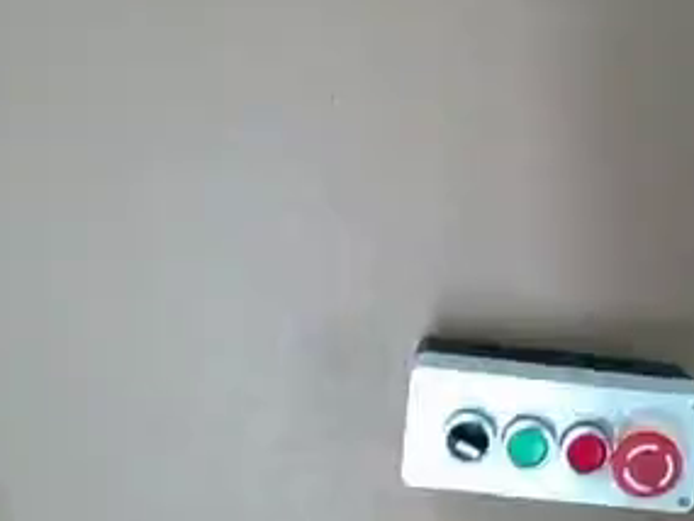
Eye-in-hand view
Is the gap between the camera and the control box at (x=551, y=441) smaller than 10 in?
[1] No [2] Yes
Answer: 1
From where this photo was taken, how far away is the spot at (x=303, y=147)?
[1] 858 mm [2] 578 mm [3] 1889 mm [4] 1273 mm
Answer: 2
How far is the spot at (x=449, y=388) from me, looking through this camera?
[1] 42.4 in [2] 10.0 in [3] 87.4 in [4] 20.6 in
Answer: 4
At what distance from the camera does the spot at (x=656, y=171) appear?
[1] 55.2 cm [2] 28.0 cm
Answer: 1
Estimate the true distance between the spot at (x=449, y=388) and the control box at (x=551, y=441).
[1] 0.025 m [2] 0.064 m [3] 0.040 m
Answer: 2
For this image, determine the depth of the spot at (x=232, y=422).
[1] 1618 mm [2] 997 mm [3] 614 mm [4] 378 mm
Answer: 3
